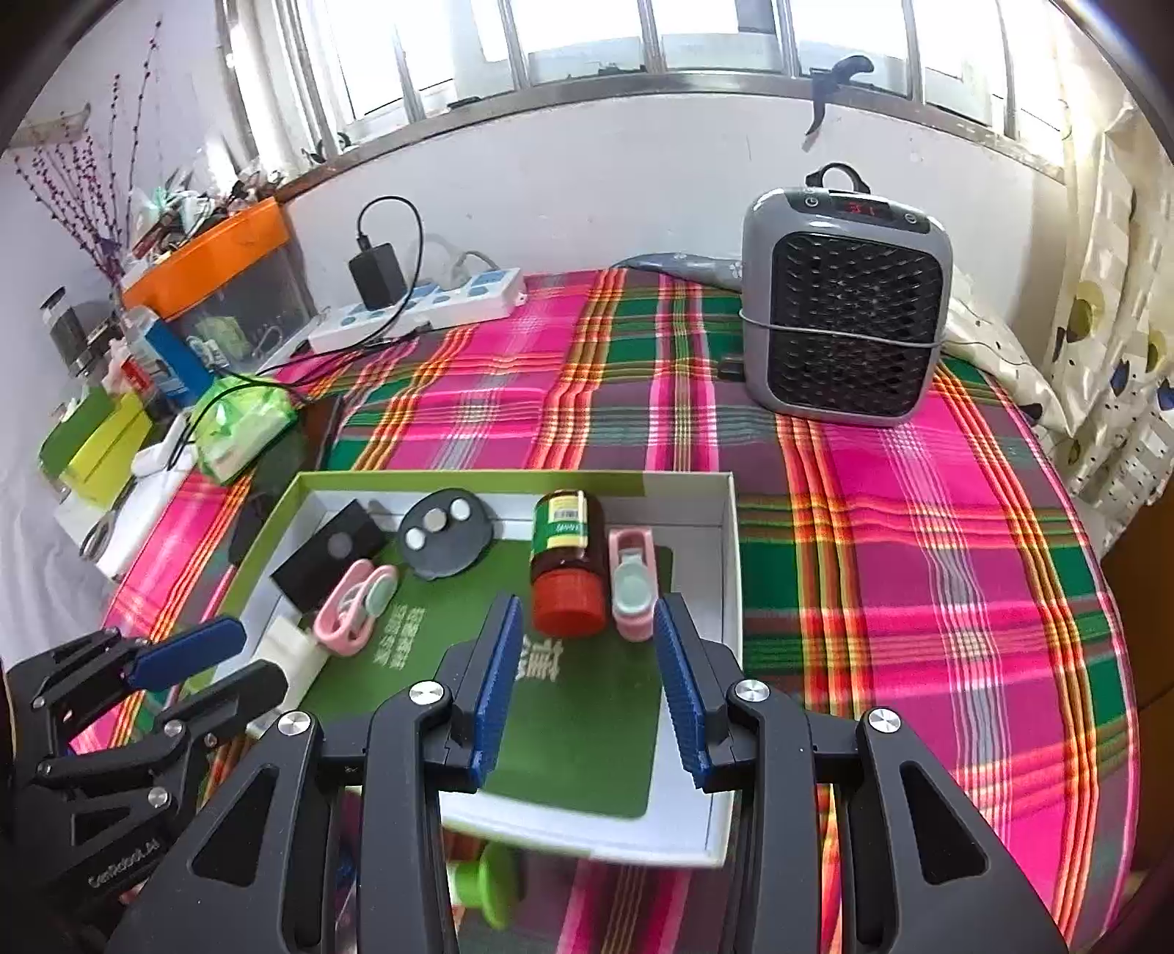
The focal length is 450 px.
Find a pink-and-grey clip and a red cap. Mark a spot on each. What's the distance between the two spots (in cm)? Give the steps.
Pink-and-grey clip: pixel (632, 587), depth ≈ 16.3 cm
Red cap: pixel (569, 605), depth ≈ 15.6 cm
Offset in the image plane ≈ 2.4 cm
Depth offset = 16.3 − 15.6 = 0.7 cm
Straight-line distance = √(offset in the image plane² + depth offset²) = √(2.4² + 0.7²) = 2.5 cm
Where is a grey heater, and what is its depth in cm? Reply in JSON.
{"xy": [843, 293], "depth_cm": 17.6}
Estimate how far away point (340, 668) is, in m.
0.178
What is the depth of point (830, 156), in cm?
30.1
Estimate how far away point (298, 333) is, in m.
0.533
